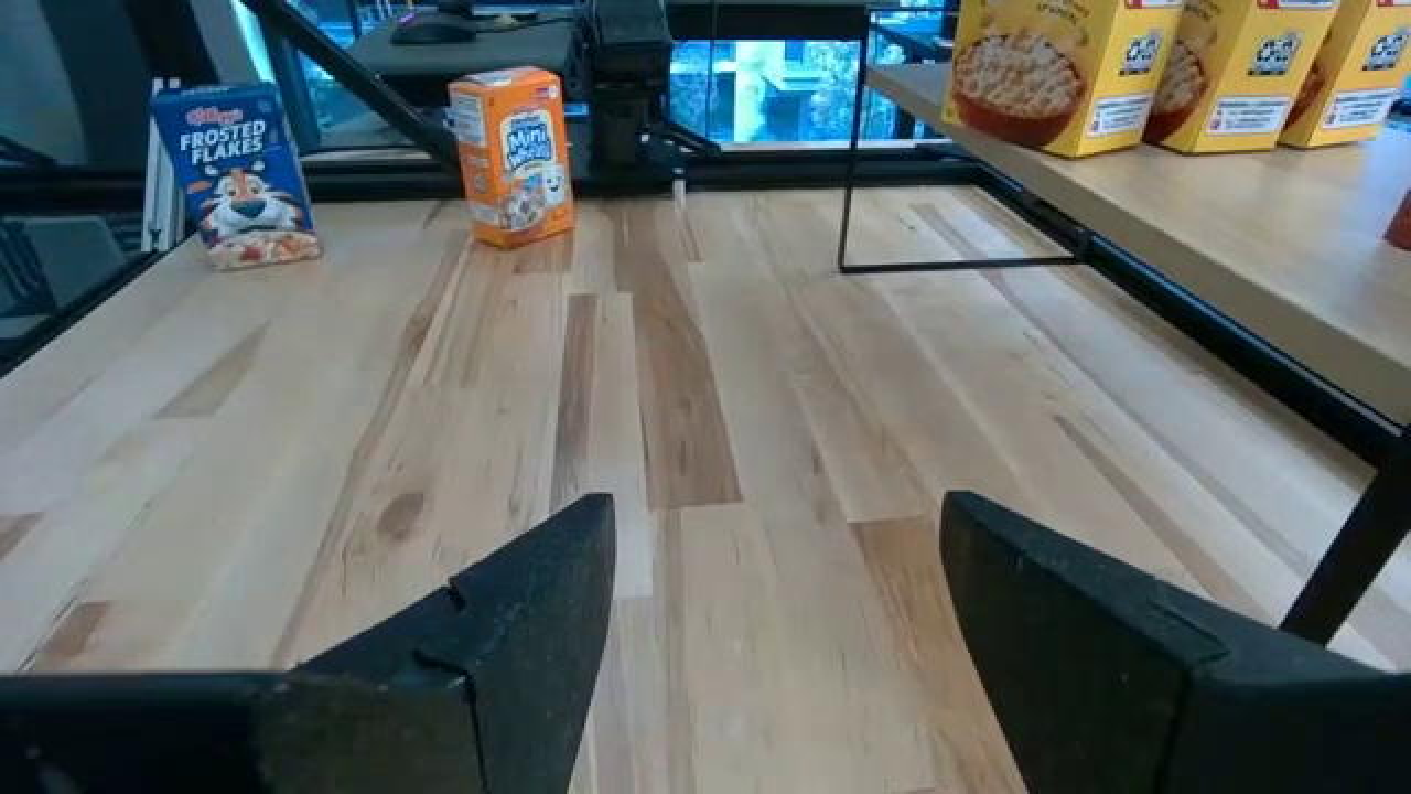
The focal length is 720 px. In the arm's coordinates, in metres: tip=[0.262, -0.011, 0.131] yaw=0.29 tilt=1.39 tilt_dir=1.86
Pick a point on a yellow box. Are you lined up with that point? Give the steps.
Yellow box: pixel (1246, 43)
Spot straight below the gripper: below the picture
Error right in the picture: about 0.185 m
Error up in the picture: about 0.211 m
Picture right, in the arm's axes = (cos(yaw), sin(yaw)) = (cos(0.29), sin(0.29)) = (0.958, 0.286)
Picture up, in the arm's axes = (-sin(yaw), cos(yaw)) = (-0.286, 0.958)
Move = error right * picture right + error up * picture up = 0.185 * (0.958, 0.286) + 0.211 * (-0.286, 0.958) = (0.117, 0.255) m
New position = tip + move = (0.262, -0.011) + (0.117, 0.255) = (0.379, 0.244) m
Length of the move = sqrt(0.117^2 + 0.255^2) = 0.281 m
Lined up (within 0.02 m)? 0.281 >= 0.02, so no
